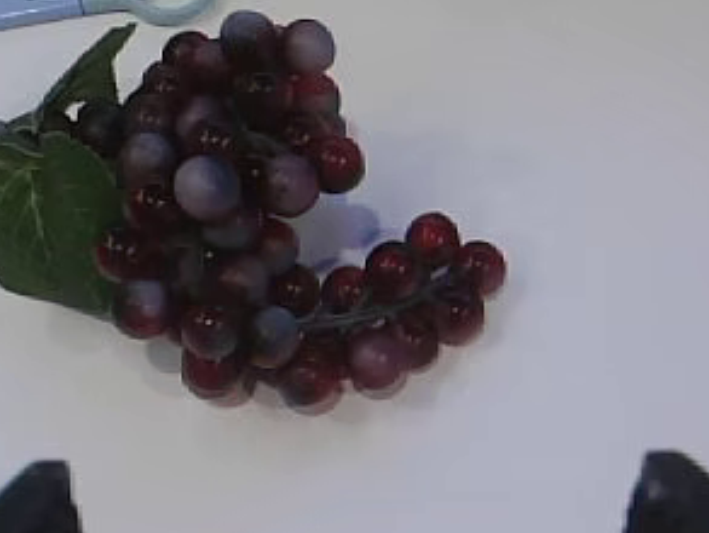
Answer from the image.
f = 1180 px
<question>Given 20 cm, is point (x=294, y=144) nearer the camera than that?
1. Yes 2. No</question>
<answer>2</answer>
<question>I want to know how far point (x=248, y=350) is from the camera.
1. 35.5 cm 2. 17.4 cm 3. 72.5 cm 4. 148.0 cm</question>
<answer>1</answer>
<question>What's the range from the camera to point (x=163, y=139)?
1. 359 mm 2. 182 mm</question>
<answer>1</answer>
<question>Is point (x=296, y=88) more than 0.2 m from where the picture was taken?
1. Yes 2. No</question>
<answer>1</answer>
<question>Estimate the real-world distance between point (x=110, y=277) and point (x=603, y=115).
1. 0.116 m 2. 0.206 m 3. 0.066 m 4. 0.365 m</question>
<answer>2</answer>
